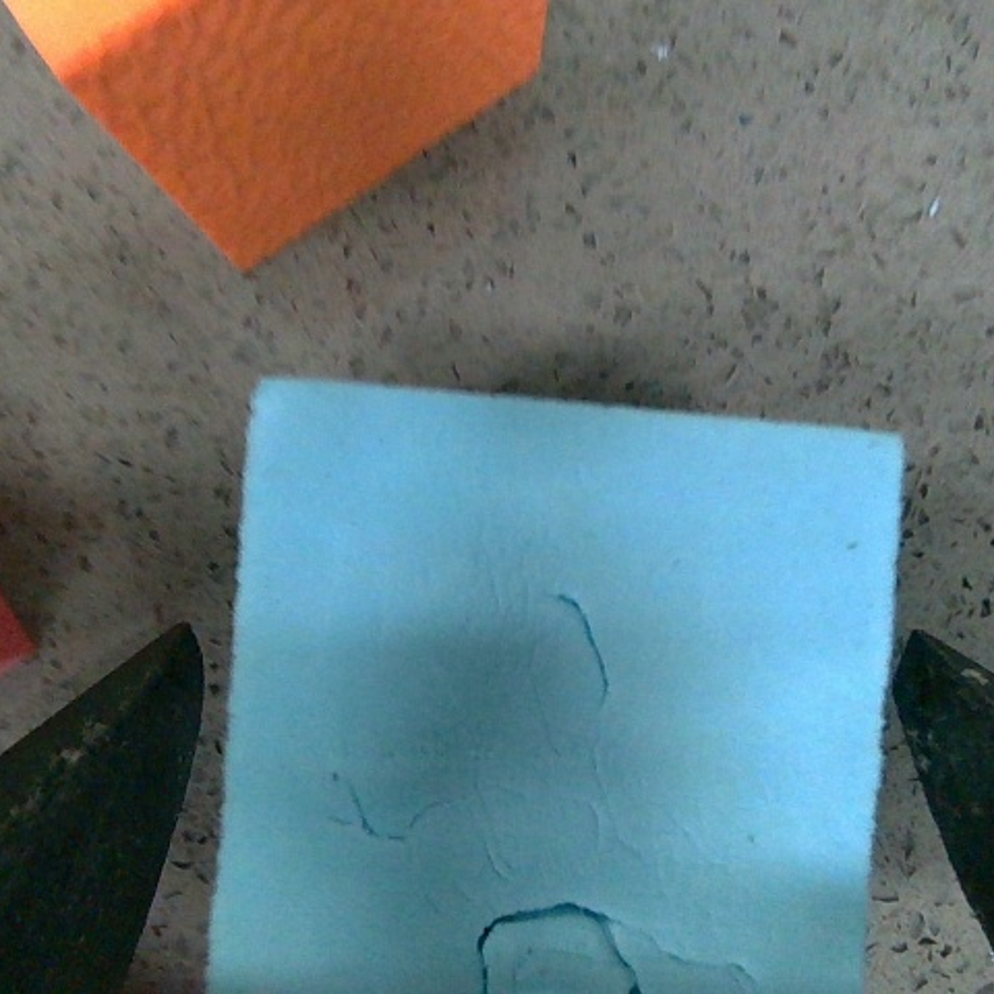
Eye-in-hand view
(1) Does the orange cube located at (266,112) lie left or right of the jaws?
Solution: left
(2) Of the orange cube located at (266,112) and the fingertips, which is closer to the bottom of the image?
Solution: the fingertips
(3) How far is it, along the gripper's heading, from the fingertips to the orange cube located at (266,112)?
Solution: approx. 0.029 m
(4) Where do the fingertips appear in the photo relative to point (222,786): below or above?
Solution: above
